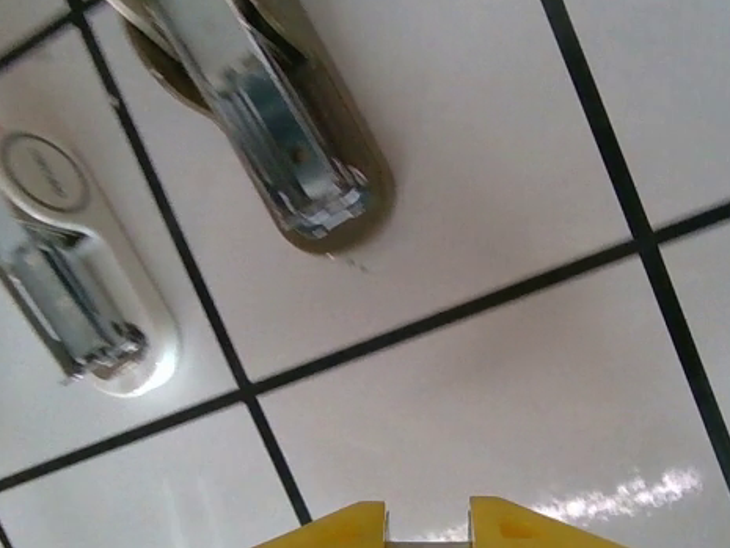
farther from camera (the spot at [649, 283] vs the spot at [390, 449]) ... The spot at [390, 449].
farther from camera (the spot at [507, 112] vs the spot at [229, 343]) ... The spot at [229, 343].
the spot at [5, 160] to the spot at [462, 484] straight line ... 12.5cm.
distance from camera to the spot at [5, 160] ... 14.1cm.
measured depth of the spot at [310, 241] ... 13.5cm.
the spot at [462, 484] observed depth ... 14.3cm.
